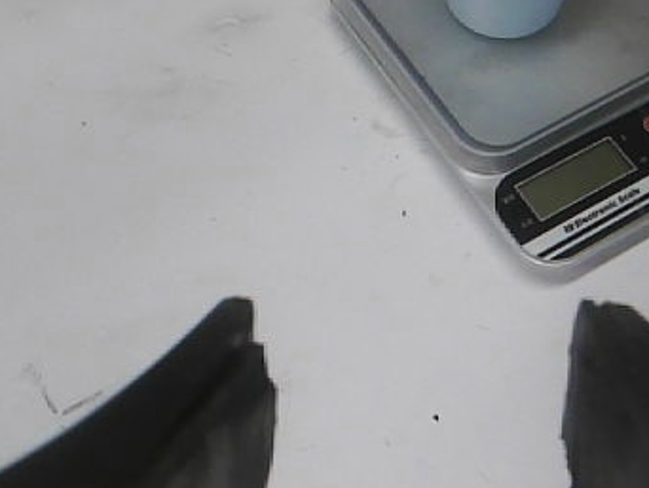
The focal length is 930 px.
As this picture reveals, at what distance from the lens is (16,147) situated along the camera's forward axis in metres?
0.461

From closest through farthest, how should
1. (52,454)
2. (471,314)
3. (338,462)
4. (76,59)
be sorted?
(52,454), (338,462), (471,314), (76,59)

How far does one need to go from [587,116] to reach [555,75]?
25mm

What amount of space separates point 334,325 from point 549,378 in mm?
93

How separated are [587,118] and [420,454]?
0.541ft

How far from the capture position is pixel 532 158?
411mm

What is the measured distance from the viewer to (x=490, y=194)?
1.336 feet

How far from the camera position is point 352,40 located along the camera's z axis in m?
0.481

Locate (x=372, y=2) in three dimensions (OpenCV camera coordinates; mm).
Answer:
(23, -117, 443)

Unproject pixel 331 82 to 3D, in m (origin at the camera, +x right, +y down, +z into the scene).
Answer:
(0.003, -0.081, 0.468)

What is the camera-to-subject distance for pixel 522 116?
40.9 cm

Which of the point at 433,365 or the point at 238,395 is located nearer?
the point at 238,395

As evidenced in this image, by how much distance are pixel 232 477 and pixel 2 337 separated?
0.332m

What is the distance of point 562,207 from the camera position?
1.314ft

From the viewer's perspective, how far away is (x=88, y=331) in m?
0.412

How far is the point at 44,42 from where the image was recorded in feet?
1.613

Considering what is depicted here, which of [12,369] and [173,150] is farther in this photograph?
[173,150]

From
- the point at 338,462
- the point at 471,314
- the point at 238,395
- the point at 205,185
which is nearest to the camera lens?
the point at 238,395

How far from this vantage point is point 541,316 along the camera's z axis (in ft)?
1.312

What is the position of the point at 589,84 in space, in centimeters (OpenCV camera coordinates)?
(12.2, -7.3, 41.5)

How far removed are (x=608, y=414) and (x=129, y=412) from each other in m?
0.051

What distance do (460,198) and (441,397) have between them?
0.313 ft

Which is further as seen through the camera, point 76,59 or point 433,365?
point 76,59
